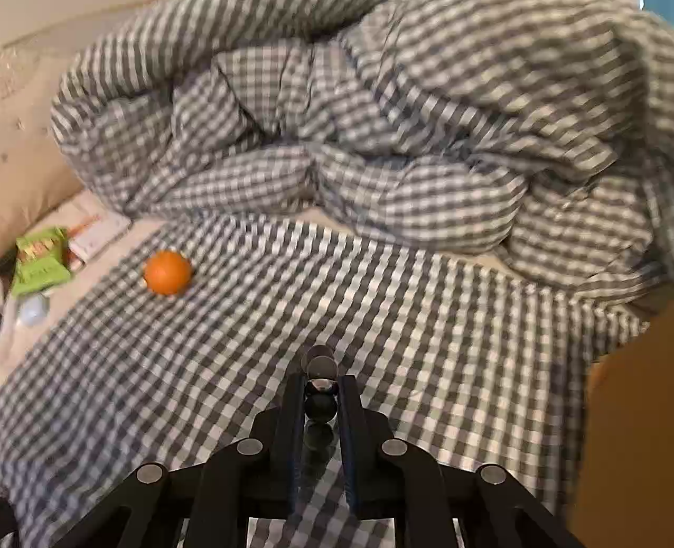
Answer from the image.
- What's the distance to the spot at (220, 429) from the camera position, in m? Round it. Answer in JSON.
- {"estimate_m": 0.22}
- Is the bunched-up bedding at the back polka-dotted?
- No, the bunched-up bedding has a checked pattern.
- does the orange at (167, 273) exceed 0.2 m in distance from the camera
Answer in JSON.
- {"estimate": true}
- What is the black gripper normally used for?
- Grasping and picking up objects
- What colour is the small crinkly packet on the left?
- Bright green
